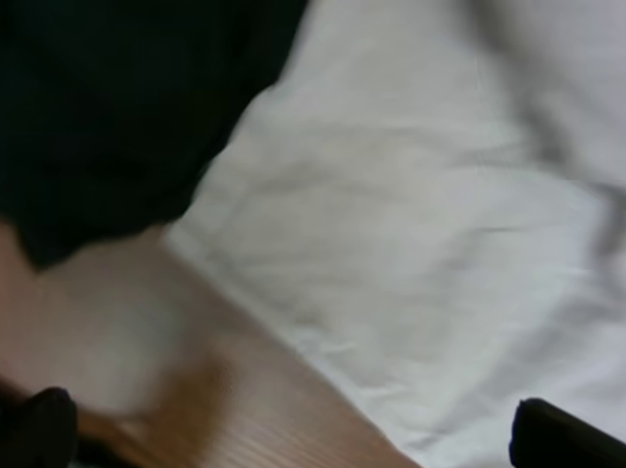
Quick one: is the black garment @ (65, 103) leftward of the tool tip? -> yes
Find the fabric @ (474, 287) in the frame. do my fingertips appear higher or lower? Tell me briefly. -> In the frame, the fingertips appear lower than the fabric @ (474, 287).
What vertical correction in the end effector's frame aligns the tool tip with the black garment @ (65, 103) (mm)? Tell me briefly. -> It's 36 millimeters up.
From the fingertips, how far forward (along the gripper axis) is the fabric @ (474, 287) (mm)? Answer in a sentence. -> Ignoring sideways offset, the fabric @ (474, 287) is ahead of the fingertips along the gripper's pointing direction by 207 millimeters.
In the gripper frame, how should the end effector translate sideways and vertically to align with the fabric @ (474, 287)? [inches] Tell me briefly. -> You'd move 4.9 inches to the right and 3.5 inches down.
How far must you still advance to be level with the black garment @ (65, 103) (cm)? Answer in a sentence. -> The black garment @ (65, 103) lies ahead of the gripper tips, along the gripper axis, by 19.8 centimeters.
